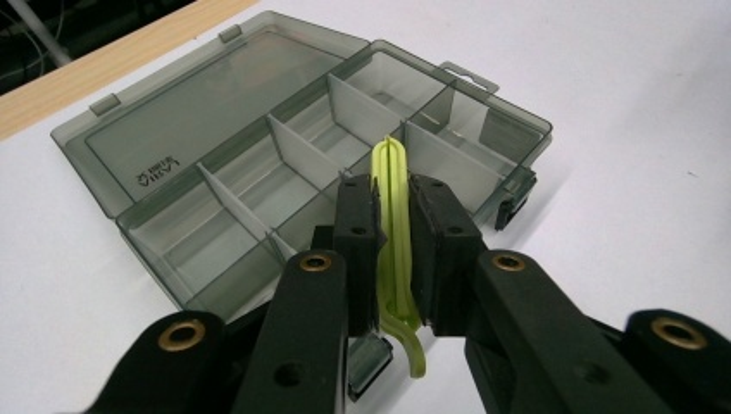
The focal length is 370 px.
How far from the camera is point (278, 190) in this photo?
0.233 meters

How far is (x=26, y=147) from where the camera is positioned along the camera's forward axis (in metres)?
0.267

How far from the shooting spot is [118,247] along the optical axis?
0.218 metres

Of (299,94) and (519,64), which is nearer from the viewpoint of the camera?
(299,94)

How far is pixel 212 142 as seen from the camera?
25.6 cm

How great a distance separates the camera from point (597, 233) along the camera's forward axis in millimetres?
209

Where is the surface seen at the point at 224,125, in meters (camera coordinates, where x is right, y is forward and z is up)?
(-0.099, 0.265, 0.058)

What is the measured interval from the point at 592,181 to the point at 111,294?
28.7cm

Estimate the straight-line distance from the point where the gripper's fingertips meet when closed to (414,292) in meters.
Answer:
0.028

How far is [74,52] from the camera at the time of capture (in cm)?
132.8

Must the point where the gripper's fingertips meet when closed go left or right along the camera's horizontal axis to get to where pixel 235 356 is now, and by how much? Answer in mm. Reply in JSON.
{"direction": "left", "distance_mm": 33}

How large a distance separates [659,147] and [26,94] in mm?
499

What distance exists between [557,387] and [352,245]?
43mm

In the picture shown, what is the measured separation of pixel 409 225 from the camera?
0.095m

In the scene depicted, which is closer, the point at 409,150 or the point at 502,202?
the point at 502,202

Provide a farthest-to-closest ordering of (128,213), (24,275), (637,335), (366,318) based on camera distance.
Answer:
(24,275) → (128,213) → (366,318) → (637,335)

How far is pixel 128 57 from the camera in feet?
1.140

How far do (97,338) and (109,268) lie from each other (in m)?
0.040

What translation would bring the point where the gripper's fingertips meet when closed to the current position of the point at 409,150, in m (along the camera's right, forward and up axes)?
(0.016, 0.109, 0.039)

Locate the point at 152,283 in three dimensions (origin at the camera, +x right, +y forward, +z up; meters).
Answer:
(-0.116, 0.204, -0.043)

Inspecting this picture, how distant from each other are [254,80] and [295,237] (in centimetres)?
16.2

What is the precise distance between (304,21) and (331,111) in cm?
11.0

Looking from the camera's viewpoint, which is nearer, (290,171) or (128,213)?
(128,213)

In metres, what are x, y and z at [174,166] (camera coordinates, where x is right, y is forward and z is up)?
(-0.117, 0.230, 0.025)

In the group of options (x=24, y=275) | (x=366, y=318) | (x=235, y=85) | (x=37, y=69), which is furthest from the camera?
(x=37, y=69)

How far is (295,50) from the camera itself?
0.997 ft

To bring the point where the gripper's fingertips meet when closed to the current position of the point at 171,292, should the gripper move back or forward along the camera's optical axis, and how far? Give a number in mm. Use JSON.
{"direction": "forward", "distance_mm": 48}
